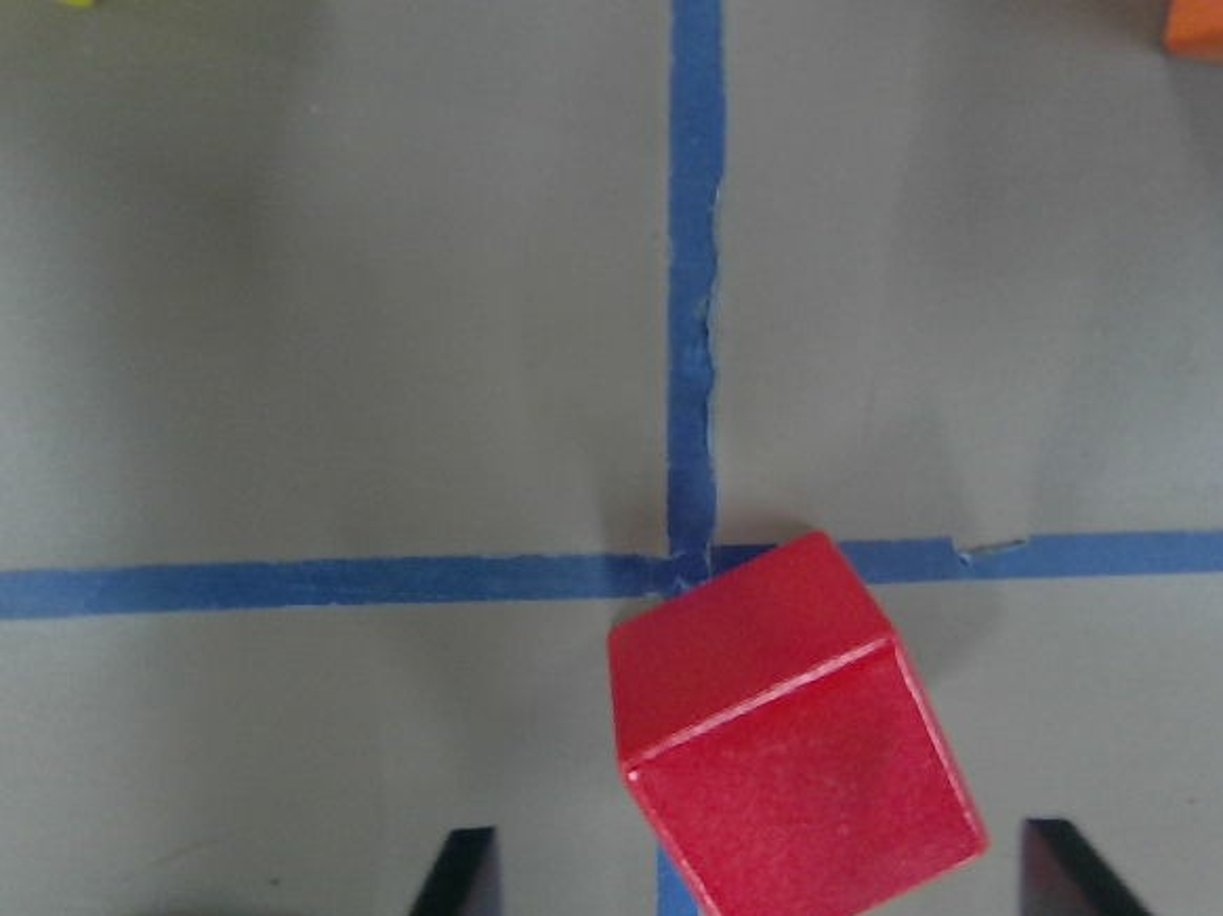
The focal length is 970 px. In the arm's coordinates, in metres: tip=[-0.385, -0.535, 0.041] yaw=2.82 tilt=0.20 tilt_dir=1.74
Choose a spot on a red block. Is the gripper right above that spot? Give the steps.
Red block: at (791, 772)
Where the gripper would land: (751, 850)
Offset right in the image ~ 0.007 m
Offset up in the image ~ 0.014 m
Image right, in the arm's axes = (cos(yaw), sin(yaw)) = (cos(2.82), sin(2.82)) = (-0.949, 0.316)
Image up, in the arm's axes = (-sin(yaw), cos(yaw)) = (-0.316, -0.949)
Move = offset right * image right + offset up * image up = 0.007 * (-0.949, 0.316) + 0.014 * (-0.316, -0.949) = (-0.011, -0.011) m
Goal = tip + move = (-0.385, -0.535) + (-0.011, -0.011) = (-0.396, -0.546) m
Distance to move = sqrt((-0.011)**2 + (-0.011)**2) = 0.016 m
Lined up (within 0.02 m)? 0.016 < 0.02, so yes
